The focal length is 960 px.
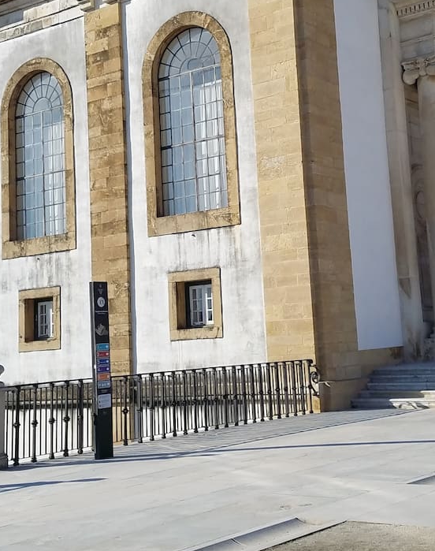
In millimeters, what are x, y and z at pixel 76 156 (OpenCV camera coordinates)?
(-3582, -3031, 24390)

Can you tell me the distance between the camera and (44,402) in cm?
2315

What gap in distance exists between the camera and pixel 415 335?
22.4 metres

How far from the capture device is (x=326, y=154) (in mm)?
20272

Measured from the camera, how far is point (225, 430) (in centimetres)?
1642

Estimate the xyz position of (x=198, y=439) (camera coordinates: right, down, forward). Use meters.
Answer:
(-0.29, 2.55, 15.17)

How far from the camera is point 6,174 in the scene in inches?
1023

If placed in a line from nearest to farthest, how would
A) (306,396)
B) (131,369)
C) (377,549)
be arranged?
(377,549) < (306,396) < (131,369)

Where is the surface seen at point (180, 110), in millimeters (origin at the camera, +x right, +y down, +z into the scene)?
(-896, -3930, 22741)

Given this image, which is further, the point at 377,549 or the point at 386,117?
the point at 386,117

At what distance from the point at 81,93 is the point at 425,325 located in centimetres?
1040

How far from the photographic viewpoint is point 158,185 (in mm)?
22734

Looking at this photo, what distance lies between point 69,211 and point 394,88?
8.64 metres

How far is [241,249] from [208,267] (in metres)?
1.01

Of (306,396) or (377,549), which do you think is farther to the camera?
(306,396)

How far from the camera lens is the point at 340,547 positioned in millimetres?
6956

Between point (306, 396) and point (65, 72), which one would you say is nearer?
point (306, 396)

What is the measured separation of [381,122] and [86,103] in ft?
24.5

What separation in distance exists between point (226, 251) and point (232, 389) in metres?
3.55

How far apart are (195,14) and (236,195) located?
4590 millimetres

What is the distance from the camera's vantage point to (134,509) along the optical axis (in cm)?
903

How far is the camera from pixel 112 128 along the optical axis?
23.5m

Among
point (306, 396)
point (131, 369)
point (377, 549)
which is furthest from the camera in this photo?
point (131, 369)
